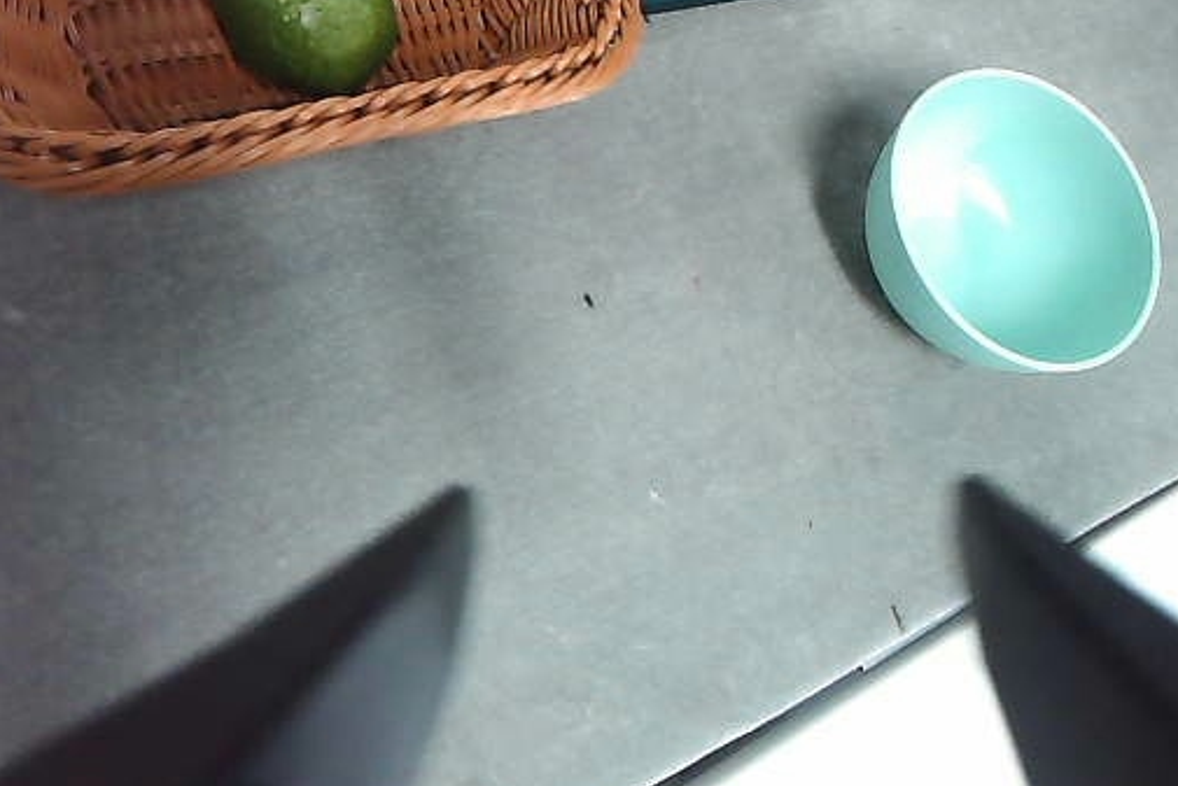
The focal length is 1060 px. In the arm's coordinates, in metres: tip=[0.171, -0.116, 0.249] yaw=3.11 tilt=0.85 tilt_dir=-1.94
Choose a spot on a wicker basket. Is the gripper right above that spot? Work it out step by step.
Wicker basket: pixel (309, 129)
Going straight down, the gripper lands at: (453, 651)
Error right in the image ≈ -0.061 m
Error up in the image ≈ 0.130 m
Image right, in the arm's axes = (cos(yaw), sin(yaw)) = (cos(3.11), sin(3.11)) = (-1.000, 0.032)
Image up, in the arm's axes = (-sin(yaw), cos(yaw)) = (-0.032, -1.000)
Move = error right * image right + error up * image up = -0.061 * (-1.000, 0.032) + 0.130 * (-0.032, -1.000) = (0.057, -0.132) m
New position = tip + move = (0.171, -0.116) + (0.057, -0.132) = (0.228, -0.248) m
Distance to move = sqrt(0.057^2 + (-0.132)^2) = 0.144 m
Lined up (within 0.02 m)? 0.144 >= 0.02, so no
